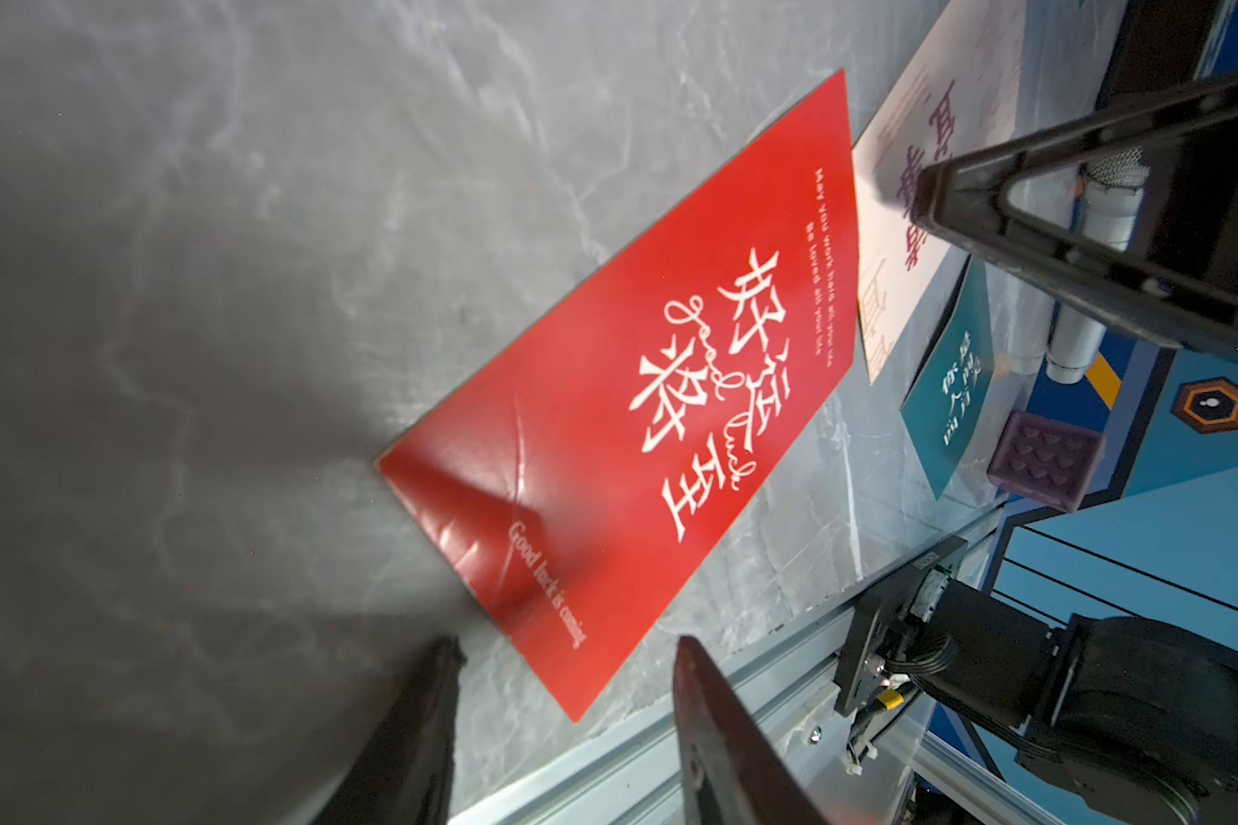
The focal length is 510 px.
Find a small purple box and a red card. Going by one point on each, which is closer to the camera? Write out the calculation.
Small purple box: at (1045, 461), depth ≈ 39.8 cm
Red card: at (577, 476), depth ≈ 10.4 cm
Depths: 10.4 < 39.8
Closer to the camera: red card
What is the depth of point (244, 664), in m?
0.071
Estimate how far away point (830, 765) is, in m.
0.322
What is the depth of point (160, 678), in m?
0.065
